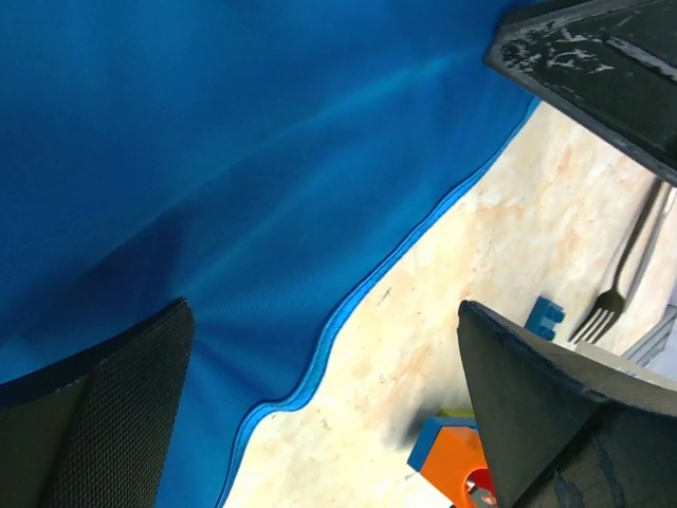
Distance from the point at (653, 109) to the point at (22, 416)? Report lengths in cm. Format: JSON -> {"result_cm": 18}
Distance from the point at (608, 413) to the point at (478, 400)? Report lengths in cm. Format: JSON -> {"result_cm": 6}
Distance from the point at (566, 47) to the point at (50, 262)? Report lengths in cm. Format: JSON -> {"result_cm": 17}
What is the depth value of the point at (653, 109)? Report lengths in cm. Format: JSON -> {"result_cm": 14}
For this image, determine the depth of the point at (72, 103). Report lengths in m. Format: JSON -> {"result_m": 0.11}
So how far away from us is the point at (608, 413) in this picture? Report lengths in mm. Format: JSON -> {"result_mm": 70}
